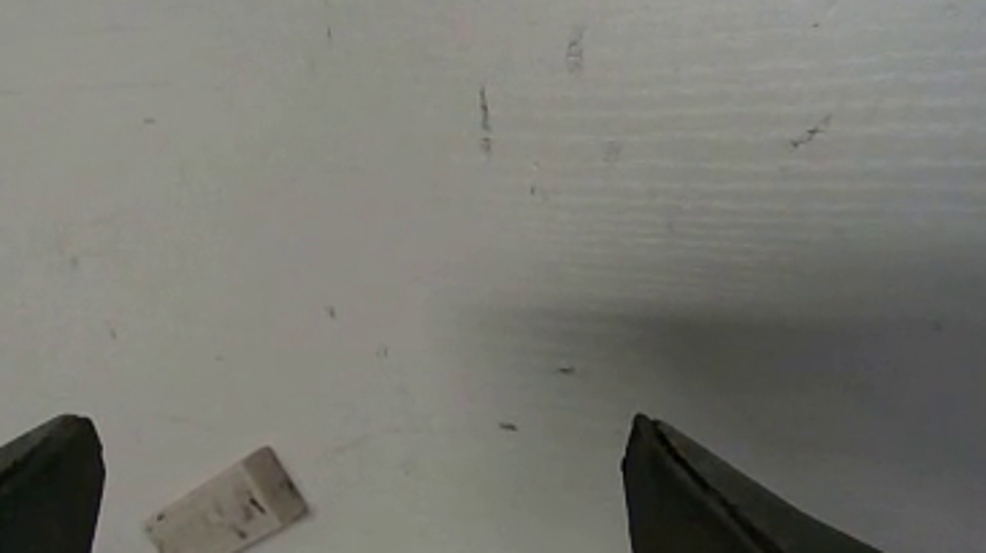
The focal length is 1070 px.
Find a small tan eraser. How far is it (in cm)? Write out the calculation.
Location: (247, 502)
Endpoints: (206, 483), (244, 549)
Span in pixels = sqrt((244 - 206)**2 + (549 - 483)**2) = 76 px
Real span ~ 2.1 cm
Depth = focal length * real span / span in pixels = 1070 * 2.1 / 76 = 29.6 cm
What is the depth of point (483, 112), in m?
0.22
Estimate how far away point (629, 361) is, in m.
0.22
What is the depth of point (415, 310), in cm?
24.5
